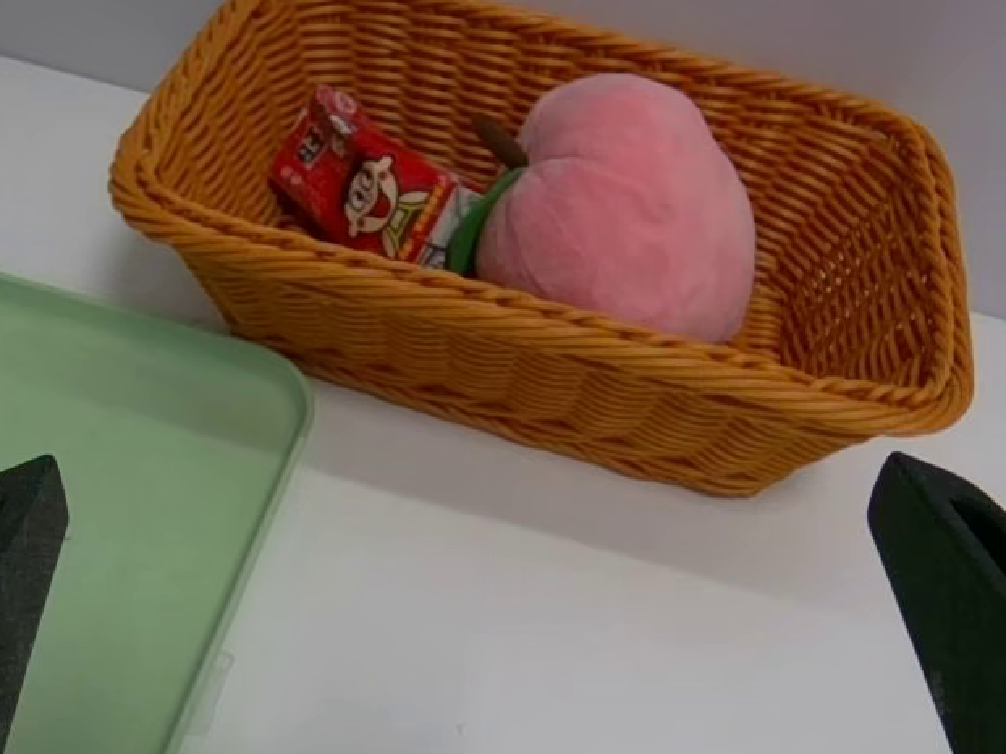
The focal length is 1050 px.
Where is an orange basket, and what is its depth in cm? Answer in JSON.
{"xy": [699, 416], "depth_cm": 35.2}
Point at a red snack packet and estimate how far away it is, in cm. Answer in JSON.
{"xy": [384, 201], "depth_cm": 40.6}
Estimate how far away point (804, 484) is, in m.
0.417
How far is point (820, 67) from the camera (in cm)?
43.8
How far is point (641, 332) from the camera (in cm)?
32.6
